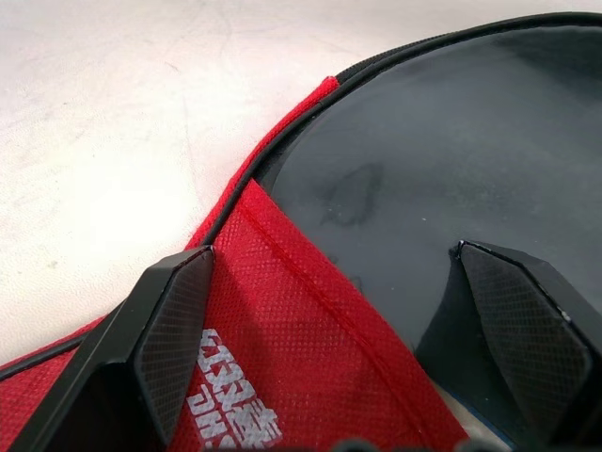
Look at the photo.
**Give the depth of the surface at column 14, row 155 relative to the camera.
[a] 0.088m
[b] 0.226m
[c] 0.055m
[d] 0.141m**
d

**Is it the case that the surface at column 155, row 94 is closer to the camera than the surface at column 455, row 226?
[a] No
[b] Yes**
a

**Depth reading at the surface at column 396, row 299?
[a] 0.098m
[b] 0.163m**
a

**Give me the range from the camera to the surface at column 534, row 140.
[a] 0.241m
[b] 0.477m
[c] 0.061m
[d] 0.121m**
d

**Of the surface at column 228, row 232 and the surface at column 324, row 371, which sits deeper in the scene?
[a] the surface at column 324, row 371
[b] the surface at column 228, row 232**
b

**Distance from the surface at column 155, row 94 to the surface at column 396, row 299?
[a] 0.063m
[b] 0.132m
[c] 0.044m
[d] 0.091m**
b

